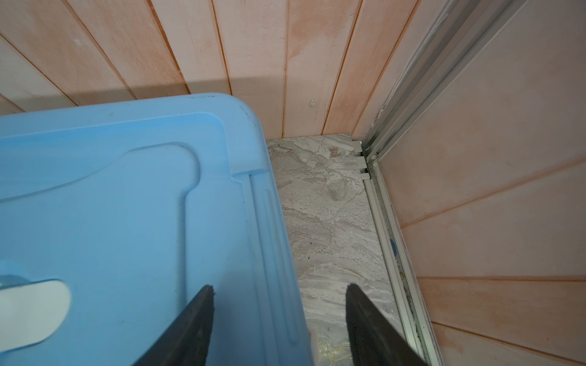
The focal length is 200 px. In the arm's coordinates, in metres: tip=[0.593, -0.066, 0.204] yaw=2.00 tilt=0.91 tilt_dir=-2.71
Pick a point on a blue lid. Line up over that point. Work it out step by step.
Blue lid: at (141, 212)
Where the gripper would land: (276, 295)
Offset right in the picture ≈ -0.082 m
Offset up in the picture ≈ 0.042 m
Picture right, in the arm's axes = (cos(yaw), sin(yaw)) = (cos(2.00), sin(2.00)) = (-0.416, 0.909)
Picture up, in the arm's axes = (-sin(yaw), cos(yaw)) = (-0.909, -0.416)
Move = offset right * picture right + offset up * picture up = -0.082 * (-0.416, 0.909) + 0.042 * (-0.909, -0.416) = (-0.004, -0.092) m
Goal = tip + move = (0.593, -0.066) + (-0.004, -0.092) = (0.589, -0.158) m
Distance to move = sqrt((-0.004)^2 + (-0.092)^2) = 0.092 m
Lined up already (within 0.02 m)? 0.092 >= 0.02, so no
